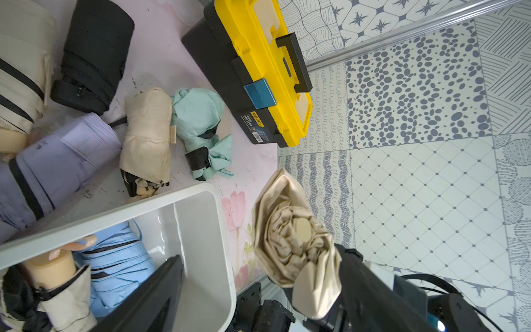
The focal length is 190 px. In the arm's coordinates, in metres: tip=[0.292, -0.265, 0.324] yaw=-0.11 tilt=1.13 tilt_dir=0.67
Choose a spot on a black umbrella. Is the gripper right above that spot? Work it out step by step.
Black umbrella: pixel (94, 54)
Where the gripper would land: (98, 232)
Gap right in the image ≈ -0.032 m
Gap up in the image ≈ 0.217 m
Image right, in the arm's axes = (cos(yaw), sin(yaw)) = (cos(-0.11), sin(-0.11)) = (0.994, -0.110)
Image up, in the arm's axes = (-sin(yaw), cos(yaw)) = (0.110, 0.994)
Move = gap right × image right + gap up × image up = -0.032 × (0.994, -0.110) + 0.217 × (0.110, 0.994) = (-0.008, 0.219) m
Target = tip + move = (0.292, -0.265) + (-0.008, 0.219) = (0.284, -0.046) m
Length of the move = √((-0.008)² + 0.219²) = 0.219 m
Lined up (within 0.02 m)? 0.219 ≥ 0.02, so no
